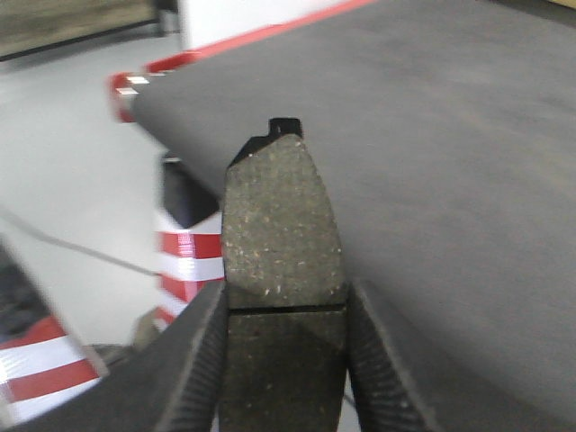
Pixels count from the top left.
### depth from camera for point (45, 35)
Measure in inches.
98.3

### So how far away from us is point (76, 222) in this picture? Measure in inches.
63.8

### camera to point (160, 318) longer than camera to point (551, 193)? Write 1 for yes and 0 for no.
1

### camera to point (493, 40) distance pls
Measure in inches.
36.2

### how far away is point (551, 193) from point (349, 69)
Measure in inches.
15.8

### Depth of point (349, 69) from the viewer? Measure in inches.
31.9

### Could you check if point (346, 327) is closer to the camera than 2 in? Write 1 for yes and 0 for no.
0

